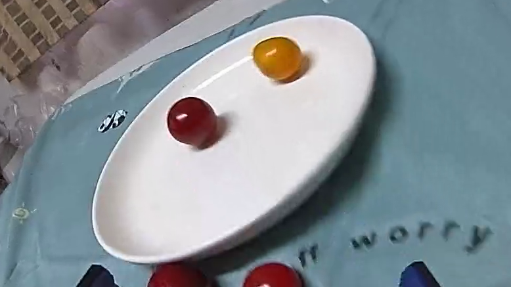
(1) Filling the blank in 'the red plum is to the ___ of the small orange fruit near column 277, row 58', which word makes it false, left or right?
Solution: right
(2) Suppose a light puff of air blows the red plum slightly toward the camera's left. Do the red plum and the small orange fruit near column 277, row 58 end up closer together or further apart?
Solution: further apart
